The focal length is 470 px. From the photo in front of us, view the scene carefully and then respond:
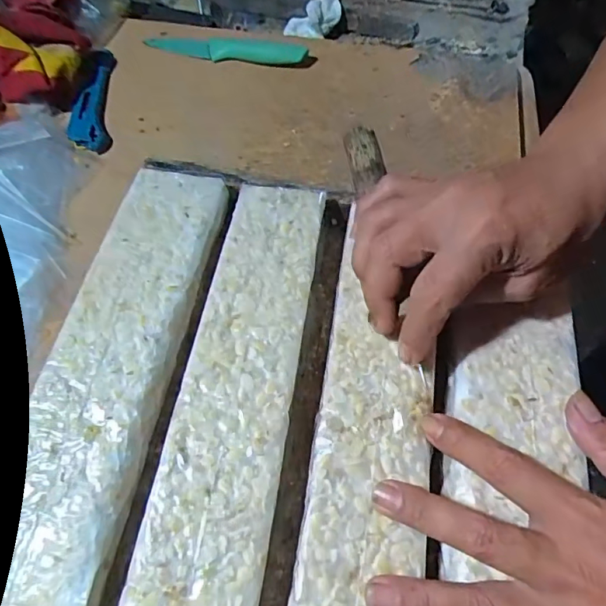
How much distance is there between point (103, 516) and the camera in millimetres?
233

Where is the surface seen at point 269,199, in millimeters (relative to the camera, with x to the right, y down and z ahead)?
(-24, -73, 332)

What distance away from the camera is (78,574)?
22.0cm

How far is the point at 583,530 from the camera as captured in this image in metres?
0.200

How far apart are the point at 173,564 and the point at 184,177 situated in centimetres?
24.9

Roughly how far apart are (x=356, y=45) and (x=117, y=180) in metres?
0.294

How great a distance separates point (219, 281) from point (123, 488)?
12.9 centimetres

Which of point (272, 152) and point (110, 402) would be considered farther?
point (272, 152)

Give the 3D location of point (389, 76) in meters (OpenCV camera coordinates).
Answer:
(0.088, -0.229, 0.470)

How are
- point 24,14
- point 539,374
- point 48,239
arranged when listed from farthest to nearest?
1. point 24,14
2. point 48,239
3. point 539,374

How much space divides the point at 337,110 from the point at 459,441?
338 millimetres

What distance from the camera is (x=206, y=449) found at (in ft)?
0.808

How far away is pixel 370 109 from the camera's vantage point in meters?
0.450

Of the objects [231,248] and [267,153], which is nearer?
[231,248]

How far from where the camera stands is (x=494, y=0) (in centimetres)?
51.1

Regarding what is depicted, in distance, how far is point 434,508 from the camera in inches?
8.66

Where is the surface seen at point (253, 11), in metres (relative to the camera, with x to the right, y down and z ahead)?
(-0.059, -0.346, 0.553)

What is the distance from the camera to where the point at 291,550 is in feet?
0.852

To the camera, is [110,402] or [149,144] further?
[149,144]

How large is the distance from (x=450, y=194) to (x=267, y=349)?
133mm

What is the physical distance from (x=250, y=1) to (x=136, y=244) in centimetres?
39.5

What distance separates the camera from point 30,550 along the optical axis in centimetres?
22.2

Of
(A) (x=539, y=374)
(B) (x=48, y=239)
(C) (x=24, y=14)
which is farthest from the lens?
(C) (x=24, y=14)
